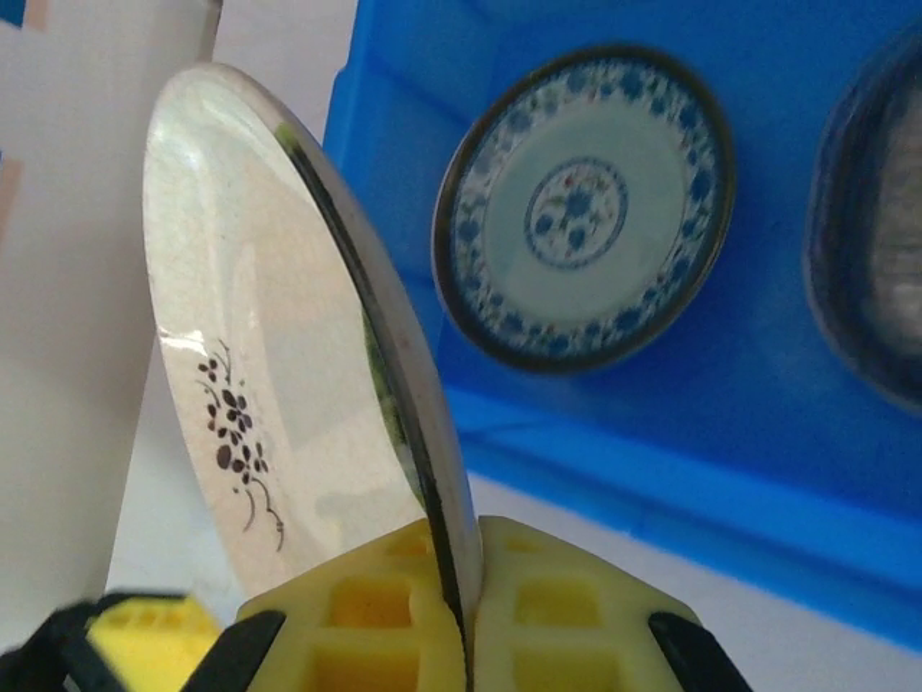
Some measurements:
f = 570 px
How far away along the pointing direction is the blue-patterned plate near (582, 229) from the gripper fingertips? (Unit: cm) 19.4
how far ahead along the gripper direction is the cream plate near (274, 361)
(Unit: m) 0.071
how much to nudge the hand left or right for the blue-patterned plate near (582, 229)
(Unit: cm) 5.5 to the right
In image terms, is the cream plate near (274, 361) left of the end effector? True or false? true
